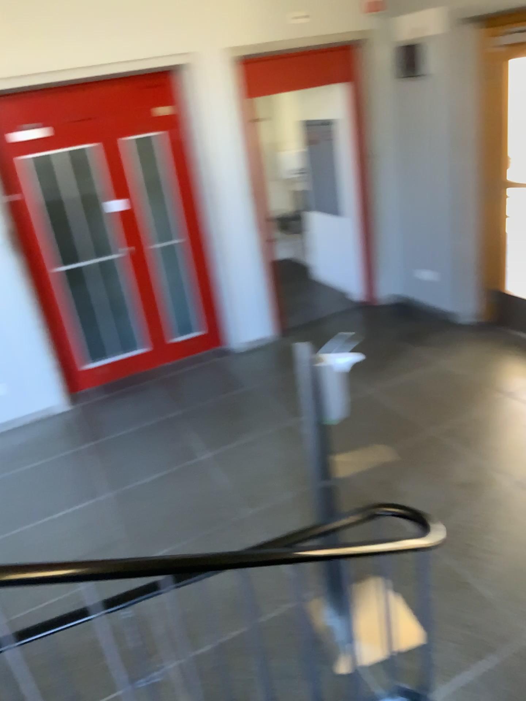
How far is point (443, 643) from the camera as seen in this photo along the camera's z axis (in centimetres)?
236

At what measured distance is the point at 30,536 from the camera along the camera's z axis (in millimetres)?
3412

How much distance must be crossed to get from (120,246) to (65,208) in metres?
0.51

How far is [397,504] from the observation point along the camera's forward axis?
3.06 m

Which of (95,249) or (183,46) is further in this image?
(95,249)

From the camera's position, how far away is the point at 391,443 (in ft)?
12.1

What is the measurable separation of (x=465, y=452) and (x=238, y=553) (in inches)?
92.9

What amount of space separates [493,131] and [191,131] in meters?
2.31

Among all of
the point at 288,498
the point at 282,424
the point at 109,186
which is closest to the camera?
the point at 288,498

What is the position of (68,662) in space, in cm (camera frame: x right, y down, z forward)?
(-85, 140, 258)

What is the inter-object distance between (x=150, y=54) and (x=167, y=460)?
2.93m

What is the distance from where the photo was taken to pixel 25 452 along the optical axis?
4254 mm

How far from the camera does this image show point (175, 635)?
262 cm

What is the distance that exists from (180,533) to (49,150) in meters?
3.00

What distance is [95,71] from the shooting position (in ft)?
13.6

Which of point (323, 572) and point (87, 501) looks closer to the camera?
point (323, 572)

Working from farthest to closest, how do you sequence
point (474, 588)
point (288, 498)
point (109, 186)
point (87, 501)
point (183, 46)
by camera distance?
point (109, 186), point (183, 46), point (87, 501), point (288, 498), point (474, 588)

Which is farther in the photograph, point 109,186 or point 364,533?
point 109,186

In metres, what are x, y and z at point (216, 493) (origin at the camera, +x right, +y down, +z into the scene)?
(-0.27, 0.90, 3.52)

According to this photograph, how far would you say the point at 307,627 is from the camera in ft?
8.41

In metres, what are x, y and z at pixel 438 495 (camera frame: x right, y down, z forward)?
(0.96, 0.83, 3.20)

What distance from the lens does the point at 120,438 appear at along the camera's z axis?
4.25 m

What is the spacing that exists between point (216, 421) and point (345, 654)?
2.13m
